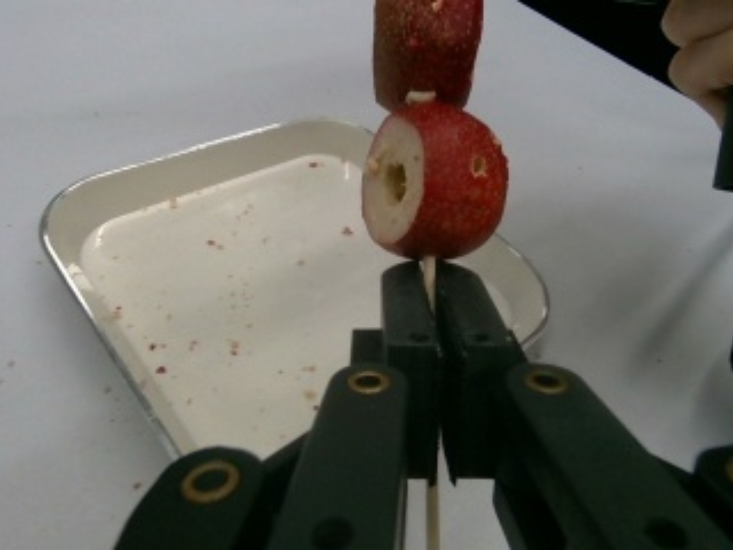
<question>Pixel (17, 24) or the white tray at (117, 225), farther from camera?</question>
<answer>pixel (17, 24)</answer>
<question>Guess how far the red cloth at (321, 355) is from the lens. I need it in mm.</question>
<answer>no red cloth visible</answer>
